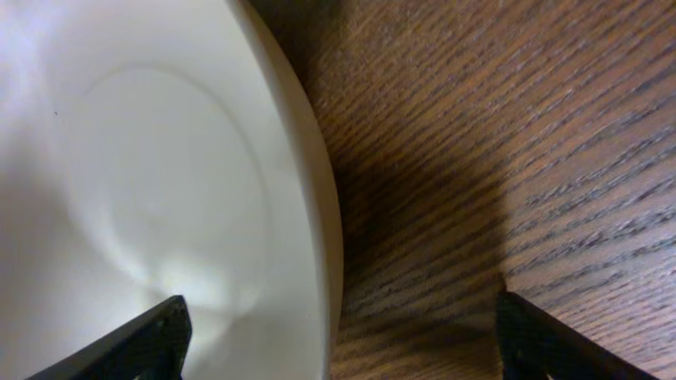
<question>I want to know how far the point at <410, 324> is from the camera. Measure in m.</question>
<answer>0.110 m or so.</answer>
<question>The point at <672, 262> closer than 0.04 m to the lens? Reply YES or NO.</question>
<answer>NO</answer>
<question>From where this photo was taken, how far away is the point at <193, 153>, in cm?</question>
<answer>The point at <193, 153> sits about 11.8 cm away.</answer>
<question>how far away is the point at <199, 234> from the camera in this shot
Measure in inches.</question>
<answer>Somewhere near 5.0 in.</answer>
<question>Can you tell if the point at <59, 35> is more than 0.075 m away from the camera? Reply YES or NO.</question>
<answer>YES</answer>
